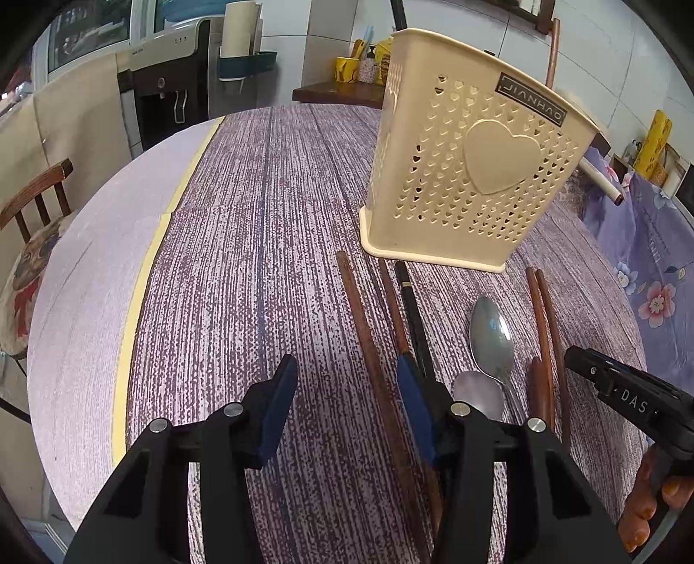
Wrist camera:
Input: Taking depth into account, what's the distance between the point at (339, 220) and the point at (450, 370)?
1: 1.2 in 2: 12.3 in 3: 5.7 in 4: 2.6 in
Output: 3: 5.7 in
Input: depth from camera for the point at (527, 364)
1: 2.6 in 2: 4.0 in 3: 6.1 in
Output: 3: 6.1 in
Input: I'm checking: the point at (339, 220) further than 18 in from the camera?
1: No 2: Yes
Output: 1: No
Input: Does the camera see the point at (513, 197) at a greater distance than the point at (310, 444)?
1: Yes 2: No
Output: 1: Yes
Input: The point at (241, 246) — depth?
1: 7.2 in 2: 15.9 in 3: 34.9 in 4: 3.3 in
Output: 1: 7.2 in
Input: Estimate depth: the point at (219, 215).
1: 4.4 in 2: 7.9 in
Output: 2: 7.9 in
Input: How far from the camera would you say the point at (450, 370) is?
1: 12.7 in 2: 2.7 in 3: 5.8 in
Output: 3: 5.8 in
